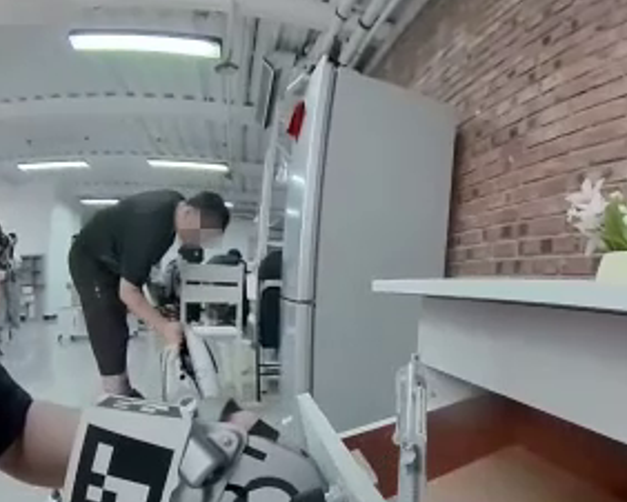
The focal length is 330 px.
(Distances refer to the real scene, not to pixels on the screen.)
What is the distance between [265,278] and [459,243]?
1.435m

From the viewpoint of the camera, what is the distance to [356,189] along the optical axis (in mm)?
1211

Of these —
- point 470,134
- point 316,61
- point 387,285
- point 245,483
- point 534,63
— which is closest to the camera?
point 245,483

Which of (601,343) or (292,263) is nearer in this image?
(601,343)

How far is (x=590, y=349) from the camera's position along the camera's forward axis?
16.0 centimetres

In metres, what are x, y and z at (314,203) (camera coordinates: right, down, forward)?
(0.002, -0.159, 1.176)

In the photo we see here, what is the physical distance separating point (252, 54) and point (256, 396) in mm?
3219

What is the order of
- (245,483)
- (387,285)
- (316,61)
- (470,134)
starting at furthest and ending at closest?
(316,61)
(470,134)
(387,285)
(245,483)

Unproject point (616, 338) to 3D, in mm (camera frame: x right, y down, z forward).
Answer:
(179, 43, 144)

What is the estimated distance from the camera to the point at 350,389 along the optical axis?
3.763 feet

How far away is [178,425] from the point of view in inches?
7.38

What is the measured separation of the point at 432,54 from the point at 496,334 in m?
2.028

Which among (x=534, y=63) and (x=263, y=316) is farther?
(x=263, y=316)

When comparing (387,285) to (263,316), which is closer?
(387,285)

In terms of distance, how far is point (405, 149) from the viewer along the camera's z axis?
1.268m

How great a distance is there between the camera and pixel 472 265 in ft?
3.913

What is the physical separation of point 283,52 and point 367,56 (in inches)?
37.73

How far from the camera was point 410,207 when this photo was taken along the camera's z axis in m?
1.252

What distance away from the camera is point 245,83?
4.053 m

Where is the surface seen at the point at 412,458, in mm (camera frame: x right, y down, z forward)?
(31, 69, 95)

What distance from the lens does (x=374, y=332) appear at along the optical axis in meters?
1.186

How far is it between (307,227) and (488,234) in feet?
2.091

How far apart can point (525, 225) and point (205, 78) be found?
4131 mm
